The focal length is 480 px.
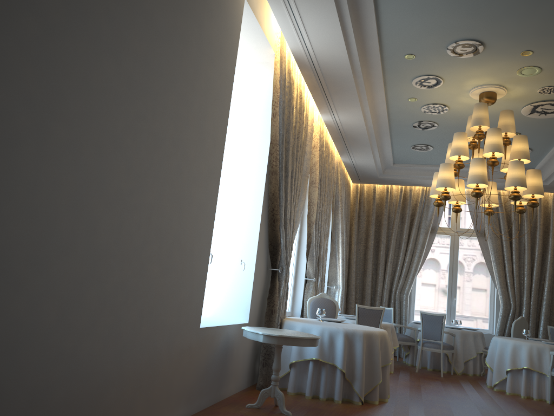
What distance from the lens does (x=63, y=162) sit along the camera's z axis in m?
2.54

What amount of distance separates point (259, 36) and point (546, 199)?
28.3ft

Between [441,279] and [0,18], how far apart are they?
57.3 feet

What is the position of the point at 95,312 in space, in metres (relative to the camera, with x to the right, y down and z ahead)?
(-1.09, 0.62, 2.88)

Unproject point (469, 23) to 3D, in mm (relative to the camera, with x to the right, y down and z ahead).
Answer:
(2139, -2049, 5321)

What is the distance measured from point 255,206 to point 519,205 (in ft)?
12.4

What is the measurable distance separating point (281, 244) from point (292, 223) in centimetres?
49

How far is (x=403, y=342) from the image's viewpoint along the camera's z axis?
31.5ft

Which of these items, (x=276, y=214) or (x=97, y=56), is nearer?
(x=97, y=56)

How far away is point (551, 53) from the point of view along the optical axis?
18.8ft

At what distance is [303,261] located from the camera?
8.49 meters

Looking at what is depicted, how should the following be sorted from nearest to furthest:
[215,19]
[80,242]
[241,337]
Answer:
1. [80,242]
2. [215,19]
3. [241,337]

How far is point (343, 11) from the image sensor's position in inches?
198

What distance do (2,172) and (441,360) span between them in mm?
8253

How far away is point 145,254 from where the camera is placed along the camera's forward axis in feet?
11.1

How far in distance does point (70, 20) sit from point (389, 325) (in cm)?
728

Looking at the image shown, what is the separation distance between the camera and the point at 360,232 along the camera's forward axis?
12056mm

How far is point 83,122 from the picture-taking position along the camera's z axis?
2.67m

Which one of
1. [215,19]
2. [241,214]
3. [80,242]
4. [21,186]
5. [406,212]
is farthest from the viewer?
[406,212]

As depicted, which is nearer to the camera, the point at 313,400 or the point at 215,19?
the point at 215,19

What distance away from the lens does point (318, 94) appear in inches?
277

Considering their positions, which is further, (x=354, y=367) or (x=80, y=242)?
(x=354, y=367)

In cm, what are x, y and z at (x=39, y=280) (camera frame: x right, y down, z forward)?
(-120, 37, 243)
